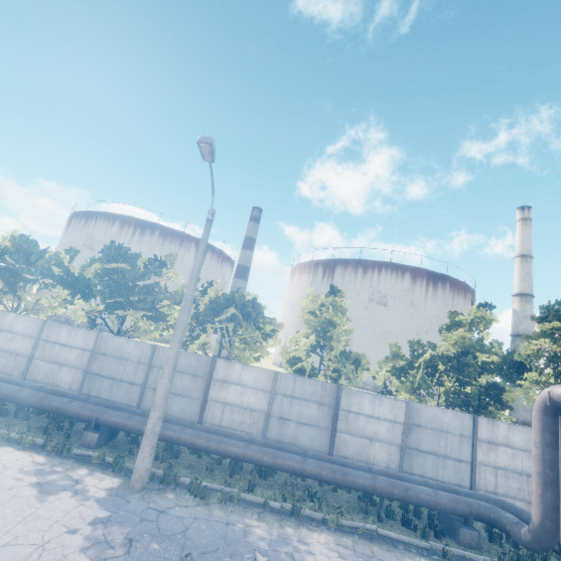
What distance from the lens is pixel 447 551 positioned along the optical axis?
9644 mm

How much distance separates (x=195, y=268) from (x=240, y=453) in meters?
6.57

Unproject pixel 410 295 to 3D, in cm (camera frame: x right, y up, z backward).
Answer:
(3082, -356, -7740)

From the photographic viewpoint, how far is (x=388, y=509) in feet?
39.6

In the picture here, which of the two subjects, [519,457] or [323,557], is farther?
[519,457]

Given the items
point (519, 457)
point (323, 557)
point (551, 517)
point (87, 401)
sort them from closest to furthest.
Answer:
point (323, 557)
point (551, 517)
point (87, 401)
point (519, 457)

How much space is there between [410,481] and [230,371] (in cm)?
805

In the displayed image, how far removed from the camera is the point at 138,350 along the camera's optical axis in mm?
14769

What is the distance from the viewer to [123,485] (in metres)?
9.38

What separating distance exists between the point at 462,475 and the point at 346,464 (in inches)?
217

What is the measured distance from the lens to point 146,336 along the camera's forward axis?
17.9 metres

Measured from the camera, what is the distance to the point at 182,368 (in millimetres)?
14597

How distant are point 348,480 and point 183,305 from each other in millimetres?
8013

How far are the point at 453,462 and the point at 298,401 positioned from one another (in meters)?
6.77

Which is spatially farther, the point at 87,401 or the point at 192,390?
the point at 192,390

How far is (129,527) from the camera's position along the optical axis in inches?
298

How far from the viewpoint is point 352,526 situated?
10090 millimetres

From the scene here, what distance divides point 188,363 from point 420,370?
1176 centimetres

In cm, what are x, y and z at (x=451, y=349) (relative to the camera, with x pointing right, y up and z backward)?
(1227, -494, -2373)

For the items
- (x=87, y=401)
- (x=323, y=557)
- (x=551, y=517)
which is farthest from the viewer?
(x=87, y=401)

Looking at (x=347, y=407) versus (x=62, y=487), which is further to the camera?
(x=347, y=407)

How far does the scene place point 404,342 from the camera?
246 feet

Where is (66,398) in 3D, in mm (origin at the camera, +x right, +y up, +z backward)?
(-8136, -4481, -11873)
